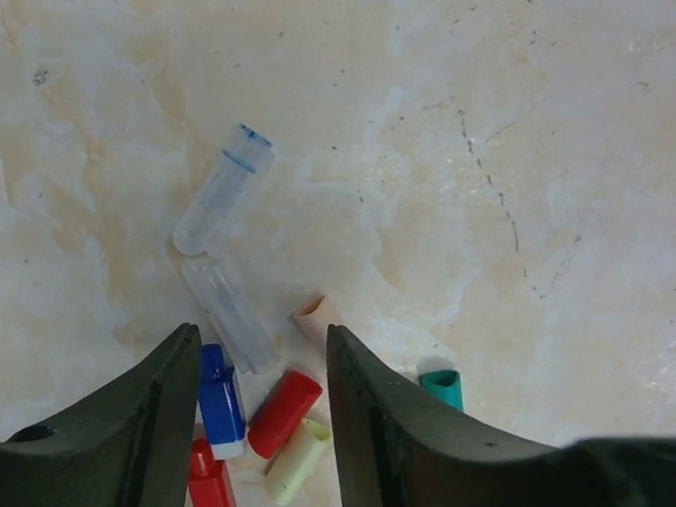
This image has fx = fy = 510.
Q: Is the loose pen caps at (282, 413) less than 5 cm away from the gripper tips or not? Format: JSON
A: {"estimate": true}
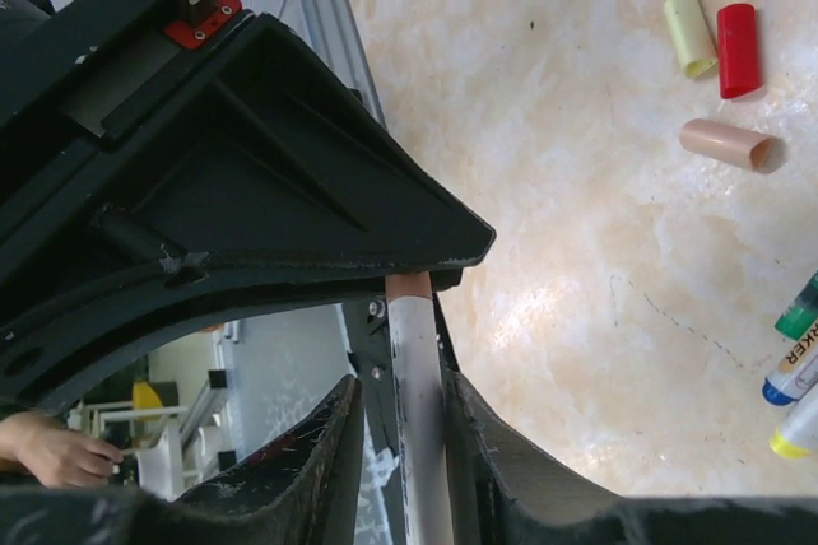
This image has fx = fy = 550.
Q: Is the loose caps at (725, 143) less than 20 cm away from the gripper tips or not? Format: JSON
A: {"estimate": true}
